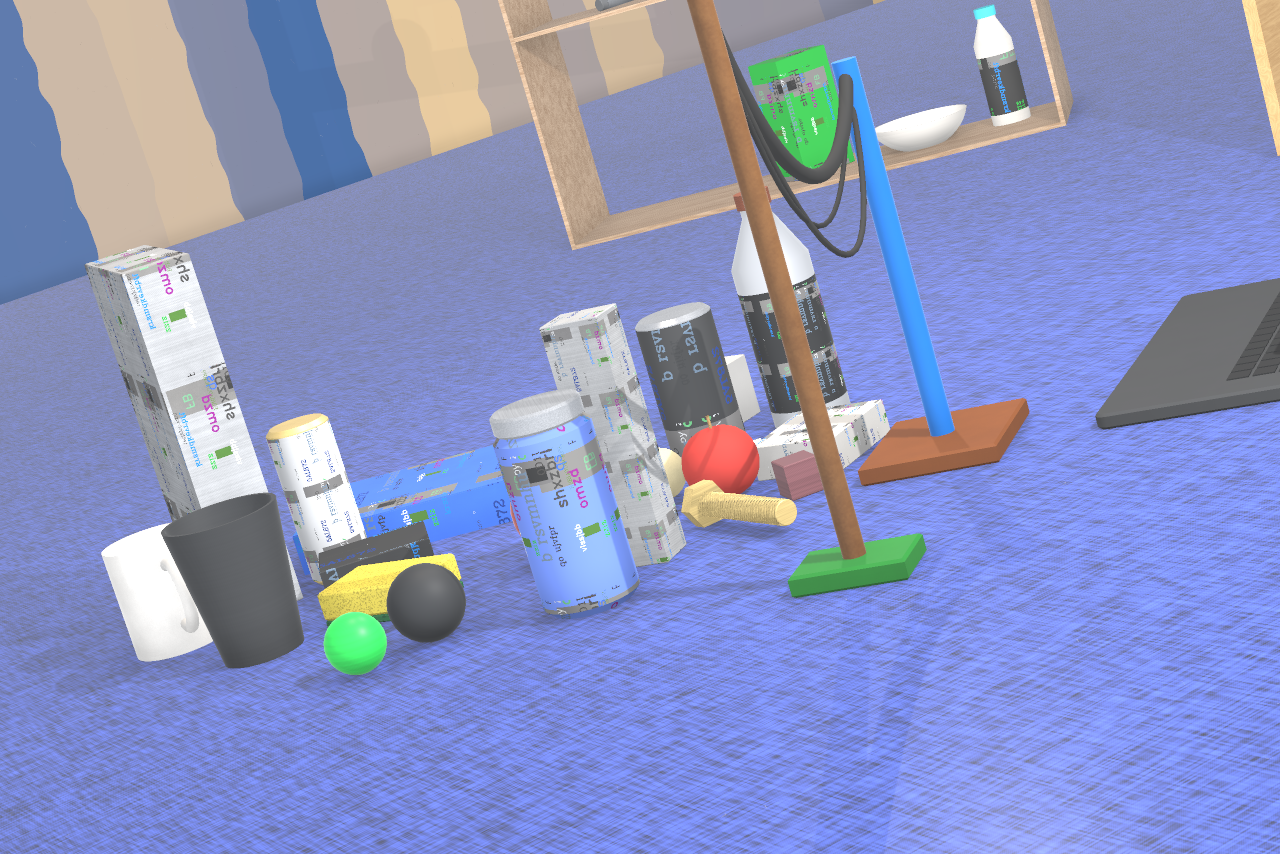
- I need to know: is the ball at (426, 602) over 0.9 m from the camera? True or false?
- True.
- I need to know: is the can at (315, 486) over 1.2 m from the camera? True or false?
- True.
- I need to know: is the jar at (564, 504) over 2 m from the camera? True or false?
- False.
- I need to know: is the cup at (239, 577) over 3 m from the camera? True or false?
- False.
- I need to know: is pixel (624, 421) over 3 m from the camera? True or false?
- False.
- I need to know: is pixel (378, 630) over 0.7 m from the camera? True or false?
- True.
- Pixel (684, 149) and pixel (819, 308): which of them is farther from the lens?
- My answer is pixel (684, 149).
